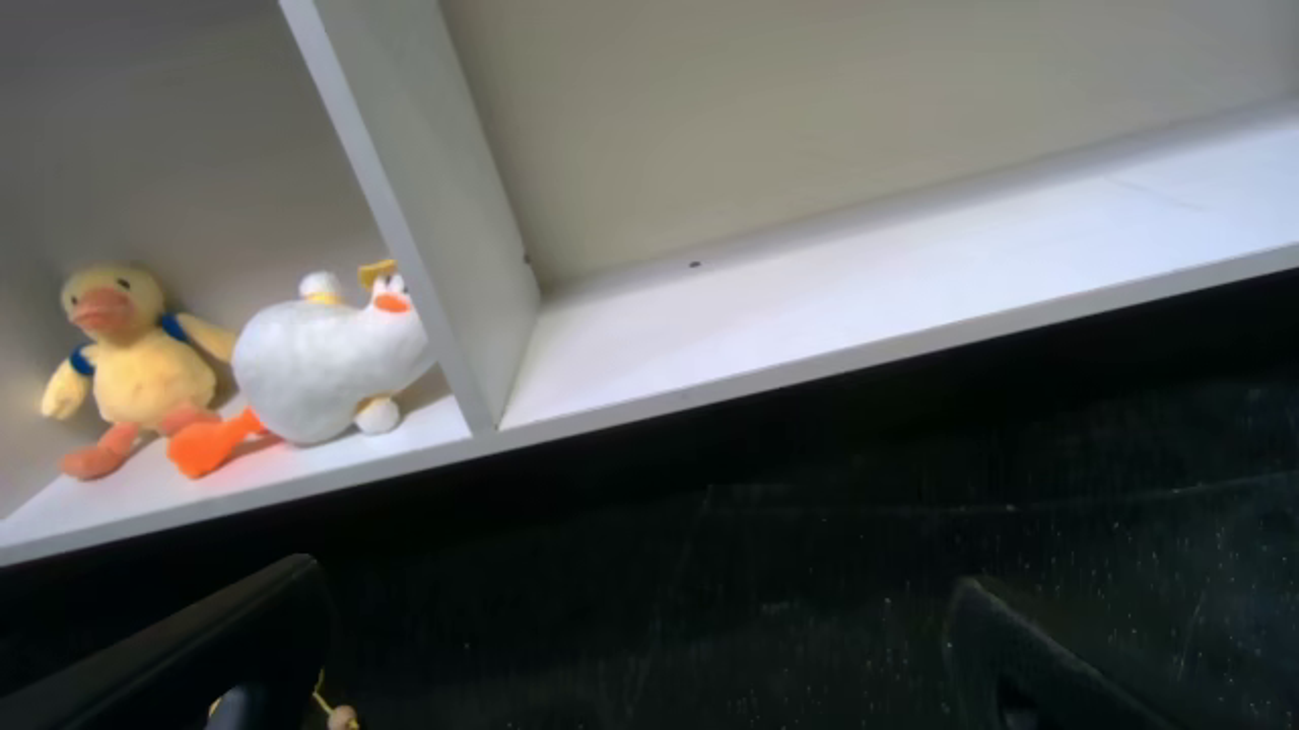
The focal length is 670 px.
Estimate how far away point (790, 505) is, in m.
0.353
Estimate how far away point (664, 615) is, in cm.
31.2
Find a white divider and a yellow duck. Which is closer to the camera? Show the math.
White divider: pixel (376, 43), depth ≈ 29.2 cm
Yellow duck: pixel (143, 368), depth ≈ 41.1 cm
Comparison: 29.2 < 41.1
Closer: white divider
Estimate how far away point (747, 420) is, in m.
0.429
